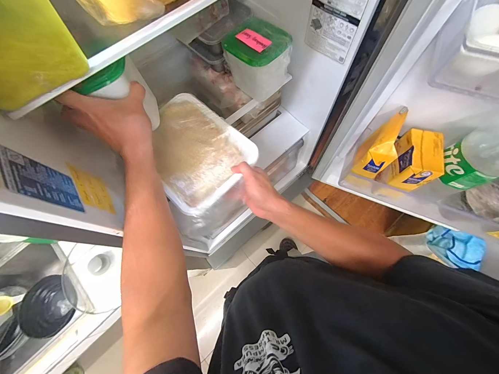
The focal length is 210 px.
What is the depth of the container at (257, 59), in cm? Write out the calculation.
Edge pixels: (257, 17), (257, 101)
Real span ≈ 19.7 cm
Span in pixels = 101 − 17 = 84 px
Distance from the camera = focal length × real span ÷ span in pixels = 210 × 19.7 ÷ 84 = 49.2 cm
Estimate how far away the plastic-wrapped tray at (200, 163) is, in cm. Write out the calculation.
Edge pixels: (160, 108), (236, 185)
Real span ≈ 22.1 cm
Span in pixels = √((236 − 160)² + (185 − 108)²) = 108 px
Distance from the camera = focal length × real span ÷ span in pixels = 210 × 22.1 ÷ 108 = 43.0 cm
